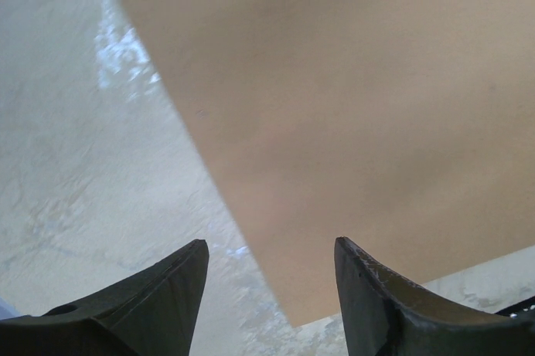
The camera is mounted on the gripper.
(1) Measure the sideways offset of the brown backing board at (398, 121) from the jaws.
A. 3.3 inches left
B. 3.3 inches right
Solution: B
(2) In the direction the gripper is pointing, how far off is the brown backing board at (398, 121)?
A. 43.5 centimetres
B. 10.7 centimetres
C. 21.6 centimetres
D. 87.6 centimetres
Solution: B
